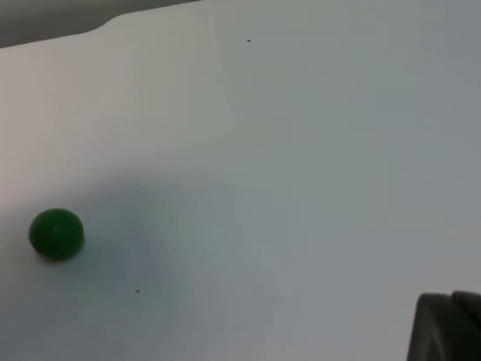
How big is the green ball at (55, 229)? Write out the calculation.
Actual size ≈ 4.5 cm
Edge pixels: (51, 209), (61, 259)
Size in the image = √((61 - 51)² + (259 - 209)²) = 51 px
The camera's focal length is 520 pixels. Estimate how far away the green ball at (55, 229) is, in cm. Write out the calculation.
Depth = focal length · actual size / size in the image = 520 · 4.5 / 51 = 45.9 cm
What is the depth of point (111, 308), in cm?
43.5
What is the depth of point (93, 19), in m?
0.772
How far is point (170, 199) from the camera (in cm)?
50.8
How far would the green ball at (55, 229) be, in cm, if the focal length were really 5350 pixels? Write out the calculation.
Depth = focal length · actual size / size in the image = 5350 · 4.5 / 51 = 472.1 cm
